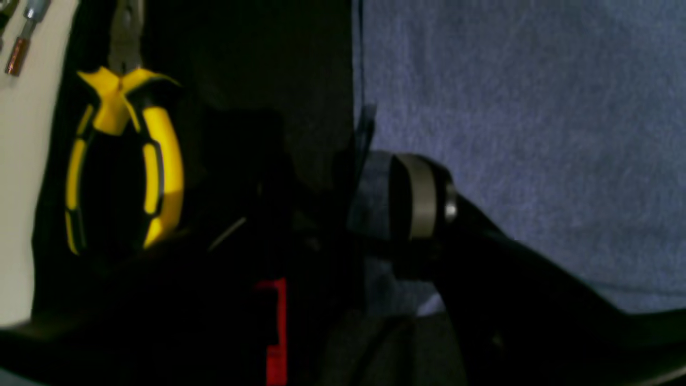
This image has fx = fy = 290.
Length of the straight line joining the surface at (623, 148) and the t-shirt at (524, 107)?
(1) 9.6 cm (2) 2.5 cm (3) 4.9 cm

(3) 4.9 cm

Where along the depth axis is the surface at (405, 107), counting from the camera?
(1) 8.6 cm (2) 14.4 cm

(2) 14.4 cm

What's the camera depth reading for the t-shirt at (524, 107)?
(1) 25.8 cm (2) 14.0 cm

(2) 14.0 cm

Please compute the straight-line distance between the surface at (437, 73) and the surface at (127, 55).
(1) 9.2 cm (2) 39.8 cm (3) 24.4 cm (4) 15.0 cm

(4) 15.0 cm

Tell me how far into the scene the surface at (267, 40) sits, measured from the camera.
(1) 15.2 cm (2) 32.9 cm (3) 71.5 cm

(1) 15.2 cm

